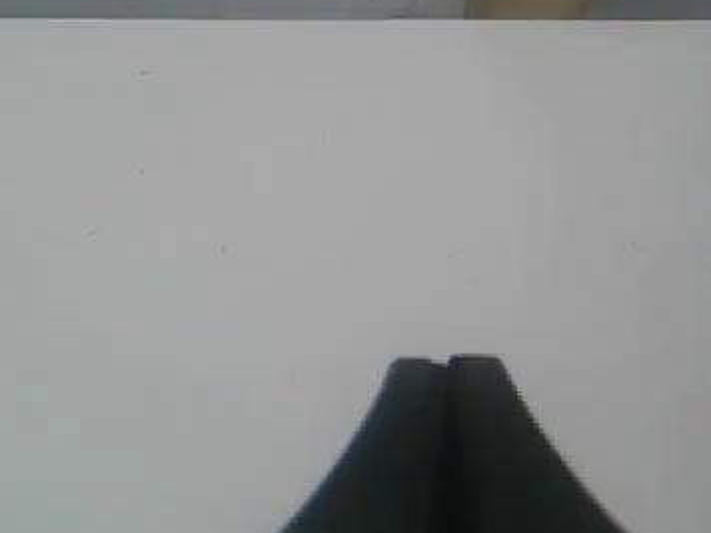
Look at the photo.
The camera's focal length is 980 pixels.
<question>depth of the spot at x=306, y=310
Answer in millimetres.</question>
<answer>I'd say 442 millimetres.</answer>
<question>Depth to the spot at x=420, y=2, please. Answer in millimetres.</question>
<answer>That's 766 millimetres.</answer>
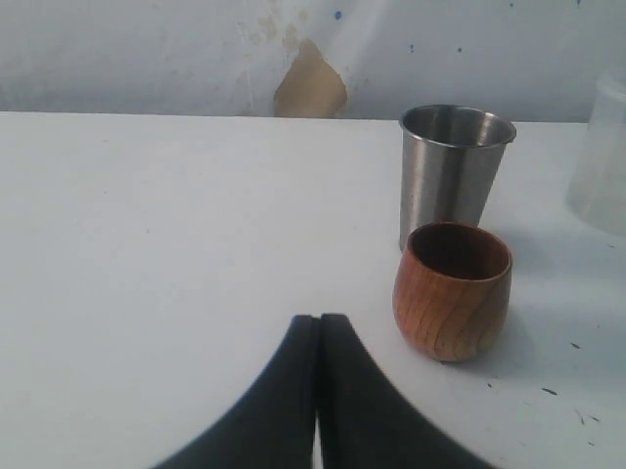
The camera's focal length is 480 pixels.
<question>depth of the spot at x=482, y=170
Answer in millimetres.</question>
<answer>I'd say 368 millimetres.</answer>
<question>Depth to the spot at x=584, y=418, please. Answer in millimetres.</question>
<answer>That's 299 millimetres.</answer>
